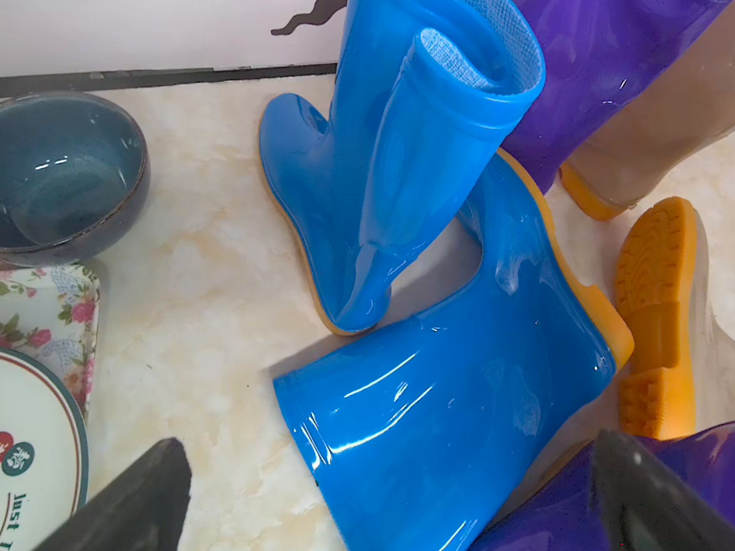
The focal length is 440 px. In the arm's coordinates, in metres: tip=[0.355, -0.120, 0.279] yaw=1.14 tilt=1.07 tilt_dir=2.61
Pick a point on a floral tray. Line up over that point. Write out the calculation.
Floral tray: at (28, 296)
Spot straight below the gripper: (318, 509)
Gap right in the image: about -0.235 m
Gap up in the image: about 0.130 m
Image right, in the arm's axes = (cos(yaw), sin(yaw)) = (cos(1.14), sin(1.14)) = (0.418, 0.909)
Image up, in the arm's axes = (-sin(yaw), cos(yaw)) = (-0.909, 0.418)
Move = gap right * image right + gap up * image up = -0.235 * (0.418, 0.909) + 0.130 * (-0.909, 0.418) = (-0.216, -0.159) m
Target = tip + move = (0.355, -0.120) + (-0.216, -0.159) = (0.139, -0.279) m
Distance to move = sqrt((-0.216)^2 + (-0.159)^2) = 0.268 m
Lined up before the move (within 0.02 m)? 0.268 >= 0.02, so no
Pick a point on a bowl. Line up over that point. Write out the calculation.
Bowl: at (41, 175)
Spot straight below the gripper: (318, 509)
Gap right in the image: about -0.251 m
Gap up in the image: about 0.221 m
Image right, in the arm's axes = (cos(yaw), sin(yaw)) = (cos(1.14), sin(1.14)) = (0.418, 0.909)
Image up, in the arm's axes = (-sin(yaw), cos(yaw)) = (-0.909, 0.418)
Move = gap right * image right + gap up * image up = -0.251 * (0.418, 0.909) + 0.221 * (-0.909, 0.418) = (-0.306, -0.136) m
Target = tip + move = (0.355, -0.120) + (-0.306, -0.136) = (0.049, -0.256) m
Distance to move = sqrt((-0.306)^2 + (-0.136)^2) = 0.335 m
Lined up before the move (within 0.02 m)? 0.335 >= 0.02, so no
